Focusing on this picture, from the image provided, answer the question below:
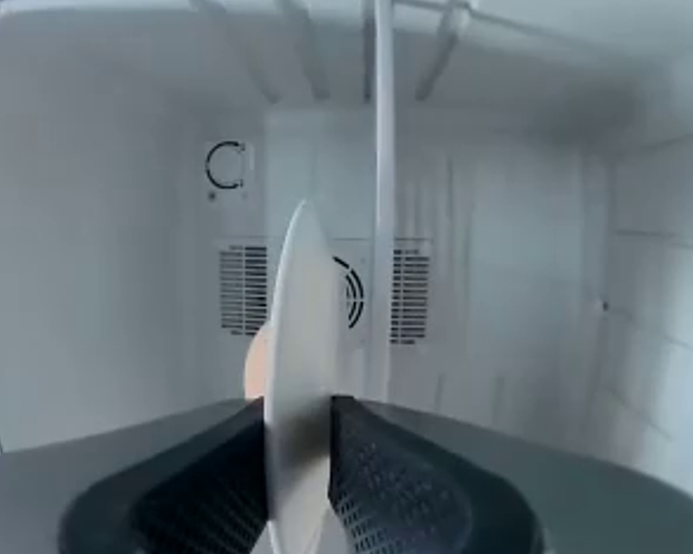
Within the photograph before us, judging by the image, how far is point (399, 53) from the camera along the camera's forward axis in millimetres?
188

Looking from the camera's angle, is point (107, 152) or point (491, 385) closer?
point (107, 152)

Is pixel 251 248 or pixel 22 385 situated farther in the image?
pixel 251 248

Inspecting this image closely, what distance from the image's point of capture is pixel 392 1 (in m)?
0.13

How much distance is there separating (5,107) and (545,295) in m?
0.42

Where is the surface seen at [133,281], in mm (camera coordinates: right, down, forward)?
(-161, 7, 244)

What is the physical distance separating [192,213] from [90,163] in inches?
4.98

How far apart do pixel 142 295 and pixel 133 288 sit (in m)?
0.01

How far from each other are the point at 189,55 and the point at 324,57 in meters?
0.09

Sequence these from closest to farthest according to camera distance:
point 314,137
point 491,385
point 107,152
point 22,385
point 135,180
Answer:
point 22,385 < point 107,152 < point 135,180 < point 314,137 < point 491,385

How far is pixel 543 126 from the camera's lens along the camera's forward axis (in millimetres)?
291

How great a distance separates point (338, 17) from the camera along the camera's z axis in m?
0.15

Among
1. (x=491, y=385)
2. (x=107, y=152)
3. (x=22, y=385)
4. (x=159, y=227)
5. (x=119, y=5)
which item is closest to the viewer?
(x=119, y=5)

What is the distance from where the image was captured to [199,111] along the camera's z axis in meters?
0.28

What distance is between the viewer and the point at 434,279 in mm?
322

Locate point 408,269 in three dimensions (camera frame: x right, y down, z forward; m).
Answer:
(0.056, -0.006, 0.322)

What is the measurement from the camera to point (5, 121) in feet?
0.40

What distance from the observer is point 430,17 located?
0.490ft

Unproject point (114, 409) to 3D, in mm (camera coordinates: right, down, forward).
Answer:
(-166, 102, 226)

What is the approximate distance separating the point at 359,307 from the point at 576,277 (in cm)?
20.5

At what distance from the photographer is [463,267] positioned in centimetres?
31.9

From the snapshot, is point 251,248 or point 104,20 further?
point 251,248

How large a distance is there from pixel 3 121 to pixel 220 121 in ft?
0.65
